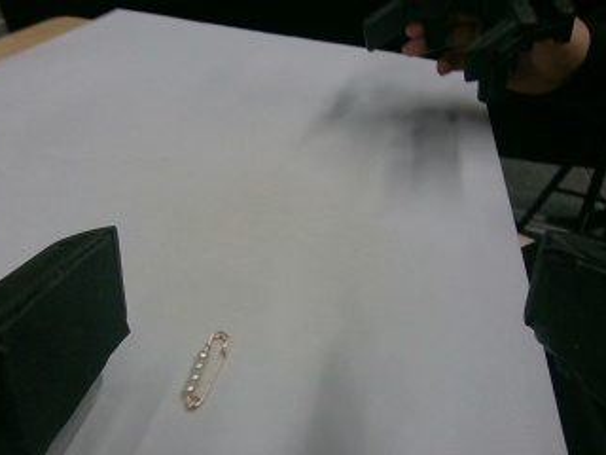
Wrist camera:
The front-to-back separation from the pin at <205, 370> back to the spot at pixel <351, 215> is 0.096 m.
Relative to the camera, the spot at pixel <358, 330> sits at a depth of 0.209 m.
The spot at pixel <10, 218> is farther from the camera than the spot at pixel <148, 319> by 0.041 m.
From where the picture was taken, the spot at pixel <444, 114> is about 0.417 m away.
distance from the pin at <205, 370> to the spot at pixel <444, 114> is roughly 0.348 m
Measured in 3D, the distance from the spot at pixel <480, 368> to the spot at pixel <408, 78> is 0.371 m.
